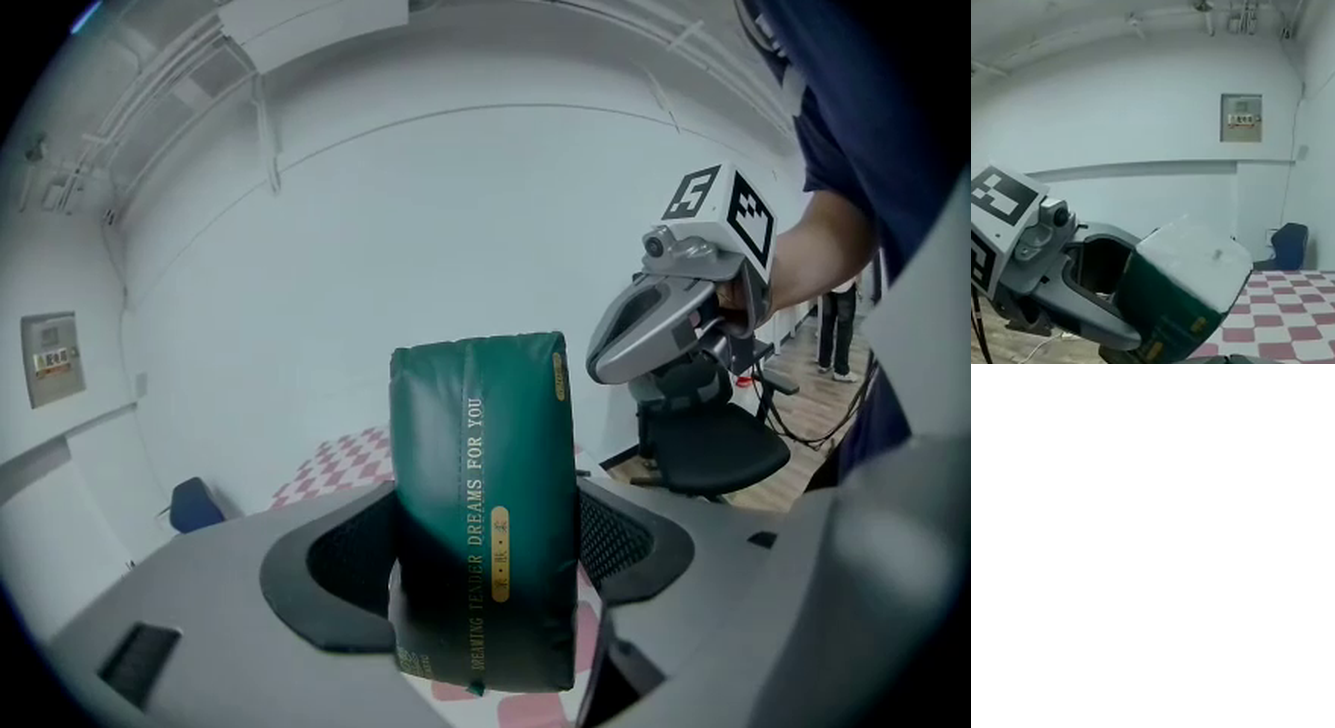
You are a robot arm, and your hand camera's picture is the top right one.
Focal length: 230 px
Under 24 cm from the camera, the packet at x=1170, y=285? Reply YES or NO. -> YES
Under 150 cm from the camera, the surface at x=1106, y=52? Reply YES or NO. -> NO
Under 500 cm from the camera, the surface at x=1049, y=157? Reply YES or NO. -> YES
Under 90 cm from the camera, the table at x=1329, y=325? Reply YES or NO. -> YES
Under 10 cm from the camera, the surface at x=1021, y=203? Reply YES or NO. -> NO
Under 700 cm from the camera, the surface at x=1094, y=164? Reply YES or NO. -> YES
